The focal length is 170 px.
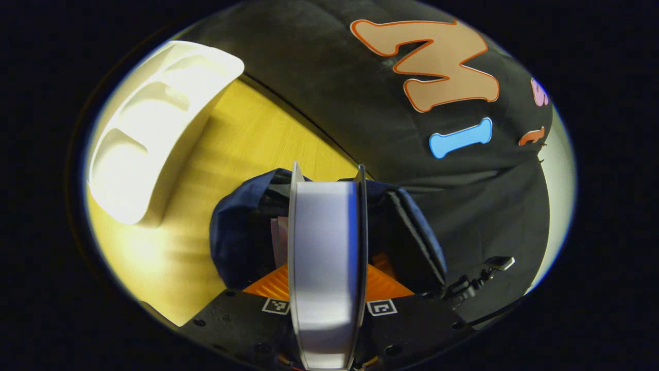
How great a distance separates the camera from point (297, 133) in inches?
18.07

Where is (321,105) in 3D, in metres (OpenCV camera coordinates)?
(-0.023, -0.247, 0.389)

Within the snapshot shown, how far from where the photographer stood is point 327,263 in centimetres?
8.1

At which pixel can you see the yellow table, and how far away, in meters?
(247, 139), 0.325 meters

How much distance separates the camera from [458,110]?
291 millimetres

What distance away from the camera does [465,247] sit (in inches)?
19.13

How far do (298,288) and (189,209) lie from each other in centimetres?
25.5

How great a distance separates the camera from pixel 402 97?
30.8 centimetres

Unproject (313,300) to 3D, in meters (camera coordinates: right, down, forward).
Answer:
(-0.009, 0.071, 0.072)

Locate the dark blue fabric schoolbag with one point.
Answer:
(231, 237)

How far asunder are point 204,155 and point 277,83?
26.8cm

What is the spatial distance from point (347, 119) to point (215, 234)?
0.436 metres

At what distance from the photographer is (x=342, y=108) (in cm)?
38.7

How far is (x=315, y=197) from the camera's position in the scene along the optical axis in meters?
0.096

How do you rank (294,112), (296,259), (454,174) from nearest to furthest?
(296,259), (294,112), (454,174)

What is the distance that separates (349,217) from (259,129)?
14.58 inches

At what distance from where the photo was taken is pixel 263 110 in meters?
0.375

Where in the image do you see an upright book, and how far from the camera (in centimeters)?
[325, 252], 8.4 centimeters

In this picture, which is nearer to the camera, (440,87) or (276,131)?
(440,87)

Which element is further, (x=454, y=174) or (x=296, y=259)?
(x=454, y=174)
